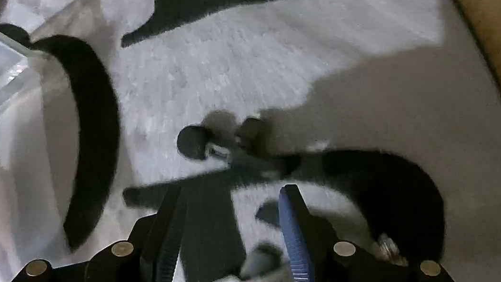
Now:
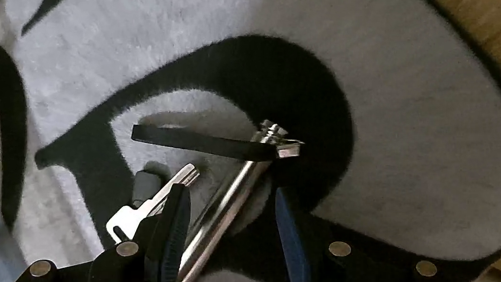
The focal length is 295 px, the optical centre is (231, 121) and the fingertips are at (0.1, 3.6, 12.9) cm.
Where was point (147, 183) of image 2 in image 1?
[259, 260]
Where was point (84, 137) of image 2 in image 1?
[195, 196]
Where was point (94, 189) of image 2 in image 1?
[195, 250]
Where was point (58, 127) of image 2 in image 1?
[161, 173]
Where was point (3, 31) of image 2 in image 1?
[95, 27]
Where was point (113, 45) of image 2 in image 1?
[246, 108]
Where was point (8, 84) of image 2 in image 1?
[95, 92]
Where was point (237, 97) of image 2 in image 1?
[364, 206]
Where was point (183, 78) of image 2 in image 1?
[320, 175]
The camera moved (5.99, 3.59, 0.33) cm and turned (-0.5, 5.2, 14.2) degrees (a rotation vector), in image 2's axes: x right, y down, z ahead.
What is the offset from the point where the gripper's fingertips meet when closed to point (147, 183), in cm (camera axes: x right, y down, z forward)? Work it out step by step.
Same point in image 1: (259, 260)
Lens distortion: too large to triangulate
Depth by eye ~ 13.6 cm
Right of the camera ~ -4.1 cm
Down from the camera ~ 3.0 cm
From the fingertips = (right, down, depth) - fingertips = (-4.1, 3.0, 13.6) - (0.1, 3.6, 12.9) = (-4.2, -0.6, 0.7) cm
If I closed now, would that point be between the fingertips? maybe
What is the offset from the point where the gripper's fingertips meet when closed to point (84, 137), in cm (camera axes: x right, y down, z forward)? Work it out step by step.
Same point in image 1: (195, 196)
Lens distortion: too large to triangulate
Depth by eye ~ 15.4 cm
Right of the camera ~ -8.5 cm
Down from the camera ~ 0.9 cm
From the fingertips = (right, down, depth) - fingertips = (-8.5, 0.9, 15.4) - (0.1, 3.6, 12.9) = (-8.6, -2.7, 2.5) cm
If I closed now, would that point be between the fingertips? no
